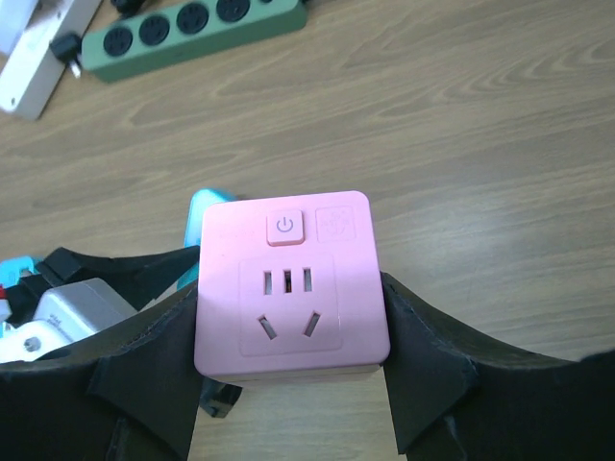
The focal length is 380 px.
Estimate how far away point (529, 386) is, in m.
0.046
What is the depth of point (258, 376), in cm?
11.5
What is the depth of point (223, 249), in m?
0.126
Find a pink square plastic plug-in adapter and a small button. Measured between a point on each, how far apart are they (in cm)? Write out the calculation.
Pink square plastic plug-in adapter: at (291, 309), depth ≈ 11.7 cm
Small button: at (284, 225), depth ≈ 12.5 cm
Offset in the image plane ≈ 2.6 cm
Depth offset = 12.5 - 11.7 = 0.8 cm
Straight-line distance = √(offset in the image plane² + depth offset²) = √(2.6² + 0.8²) = 2.7 cm
